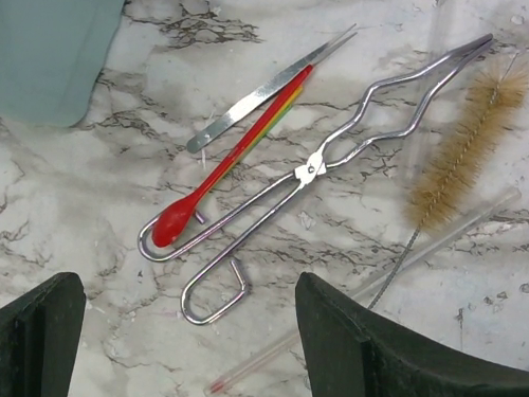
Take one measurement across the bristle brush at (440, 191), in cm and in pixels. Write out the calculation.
Actual size ≈ 14.3 cm
Endpoints: (381, 295), (511, 67)
Apparent size = √((511 − 381)² + (295 − 67)²) = 262 px
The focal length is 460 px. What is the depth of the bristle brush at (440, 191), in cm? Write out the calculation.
Depth = focal length × actual size ÷ apparent size = 460 × 14.3 ÷ 262 = 25.1 cm
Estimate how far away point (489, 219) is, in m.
0.248
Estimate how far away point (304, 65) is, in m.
0.277
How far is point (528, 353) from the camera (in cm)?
24.1
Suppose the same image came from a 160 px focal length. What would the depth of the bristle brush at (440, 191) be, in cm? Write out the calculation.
Depth = focal length × actual size ÷ apparent size = 160 × 14.3 ÷ 262 = 8.7 cm
